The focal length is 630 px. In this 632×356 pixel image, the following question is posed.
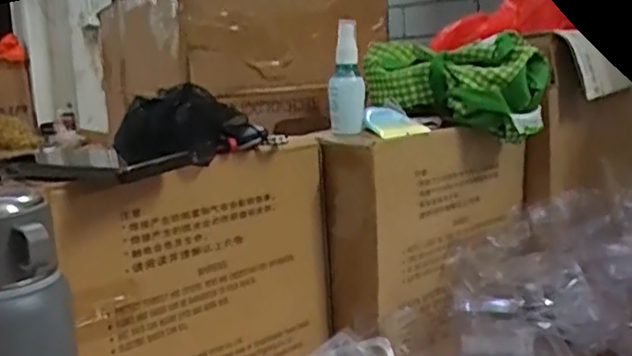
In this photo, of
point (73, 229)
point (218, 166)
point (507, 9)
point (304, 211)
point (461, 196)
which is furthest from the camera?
point (507, 9)

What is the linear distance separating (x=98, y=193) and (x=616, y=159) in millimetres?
651

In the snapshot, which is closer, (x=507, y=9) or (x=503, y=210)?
(x=503, y=210)

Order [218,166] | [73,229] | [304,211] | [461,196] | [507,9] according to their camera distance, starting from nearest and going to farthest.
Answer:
[73,229] → [218,166] → [304,211] → [461,196] → [507,9]

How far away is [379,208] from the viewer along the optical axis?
2.079 feet

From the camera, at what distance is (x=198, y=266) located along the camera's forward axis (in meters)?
0.586

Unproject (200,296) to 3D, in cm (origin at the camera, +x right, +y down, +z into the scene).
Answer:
(-10.9, 11.1, 59.4)

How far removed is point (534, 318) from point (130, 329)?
410mm

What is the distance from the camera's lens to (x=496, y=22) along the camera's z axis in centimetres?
84.7

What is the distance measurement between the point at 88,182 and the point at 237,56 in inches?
13.43

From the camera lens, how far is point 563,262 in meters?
0.704

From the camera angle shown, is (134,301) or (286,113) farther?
(286,113)

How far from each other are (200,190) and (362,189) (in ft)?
0.524

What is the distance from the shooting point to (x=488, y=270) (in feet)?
2.223

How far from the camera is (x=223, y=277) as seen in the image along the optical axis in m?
0.606

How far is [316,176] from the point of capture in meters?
0.658

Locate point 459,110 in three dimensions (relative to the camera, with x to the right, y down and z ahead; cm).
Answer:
(16.1, -7.5, 70.8)

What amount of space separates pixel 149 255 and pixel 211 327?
0.102 metres

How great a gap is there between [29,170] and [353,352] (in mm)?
341

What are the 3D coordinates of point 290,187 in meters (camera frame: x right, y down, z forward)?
(-0.025, 0.009, 0.642)

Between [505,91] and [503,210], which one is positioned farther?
[503,210]

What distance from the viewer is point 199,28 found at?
79.1cm

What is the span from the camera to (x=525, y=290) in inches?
26.84
